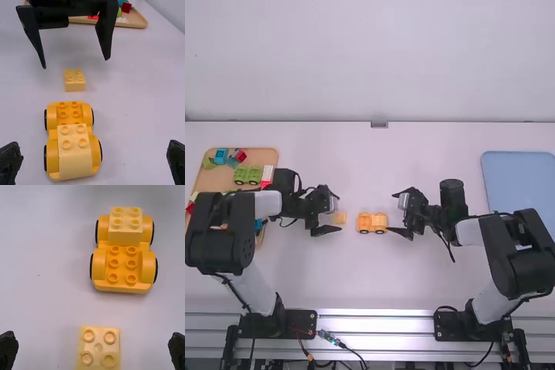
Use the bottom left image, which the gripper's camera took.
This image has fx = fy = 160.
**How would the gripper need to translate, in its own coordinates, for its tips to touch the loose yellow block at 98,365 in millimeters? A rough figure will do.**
4 mm right, 28 mm down, 5 mm forward

